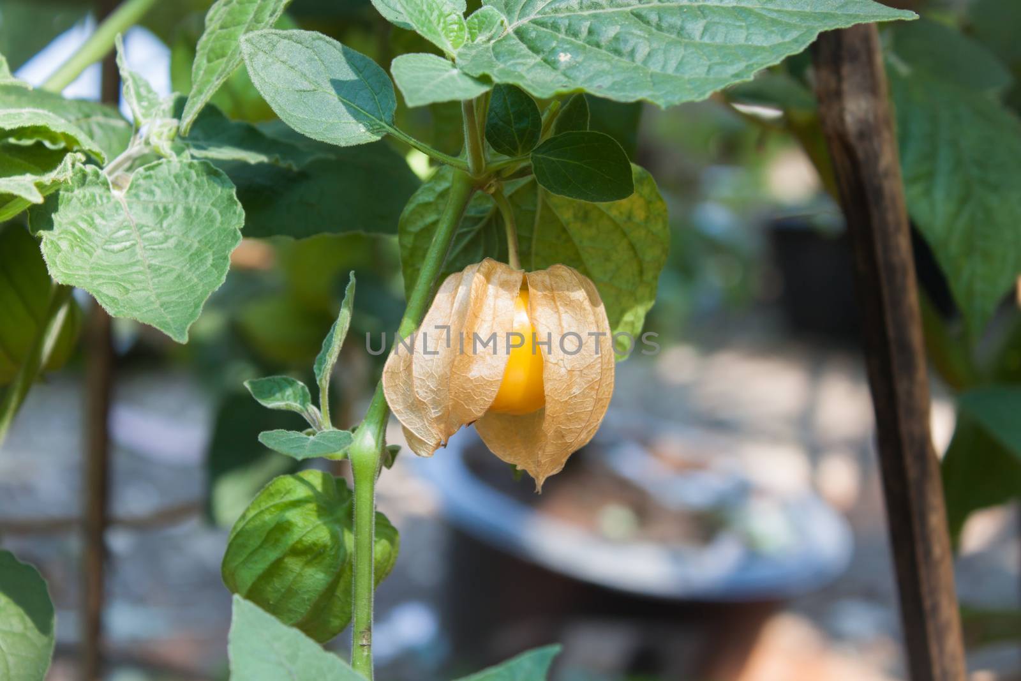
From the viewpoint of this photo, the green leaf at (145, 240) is 10.0 in away.
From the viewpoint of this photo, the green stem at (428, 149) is 9.5 in away.
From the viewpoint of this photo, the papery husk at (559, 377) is 9.8 in away.
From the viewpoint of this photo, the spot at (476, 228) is 10.9 in away.
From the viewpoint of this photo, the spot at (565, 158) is 9.6 in away.
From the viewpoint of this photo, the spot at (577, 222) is 10.9 in away.
